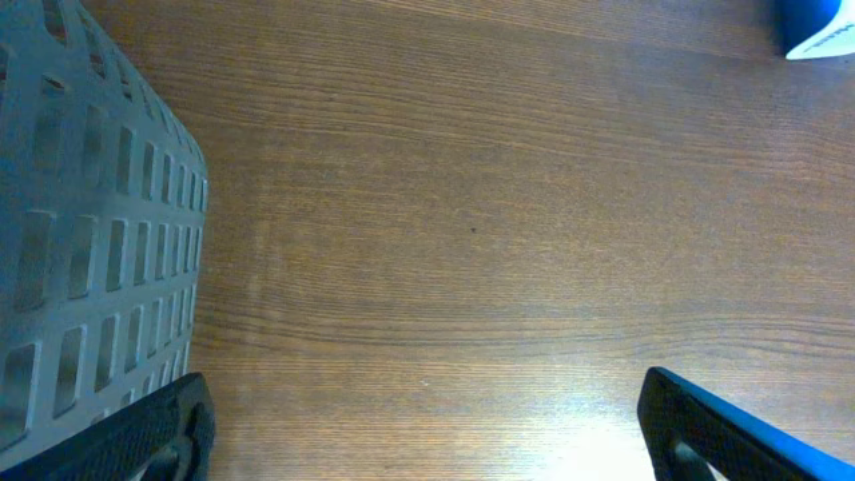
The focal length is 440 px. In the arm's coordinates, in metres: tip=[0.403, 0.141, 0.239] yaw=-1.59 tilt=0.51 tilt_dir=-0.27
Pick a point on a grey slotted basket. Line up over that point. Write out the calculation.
Grey slotted basket: at (104, 173)
Going straight down, the gripper lands at: (383, 296)
Gap right in the image ≈ -0.104 m
Gap up in the image ≈ 0.058 m
Image right, in the arm's axes = (cos(yaw), sin(yaw)) = (cos(-1.59), sin(-1.59)) = (-0.019, -1.000)
Image up, in the arm's axes = (-sin(yaw), cos(yaw)) = (1.000, -0.019)
Move = gap right · image right + gap up · image up = -0.104 · (-0.019, -1.000) + 0.058 · (1.000, -0.019) = (0.060, 0.103) m
Goal = tip + move = (0.403, 0.141) + (0.060, 0.103) = (0.463, 0.244) m
Length of the move = √(0.060² + 0.103²) = 0.119 m
Lined up before moving (within 0.02 m)? 0.119 ≥ 0.02, so no
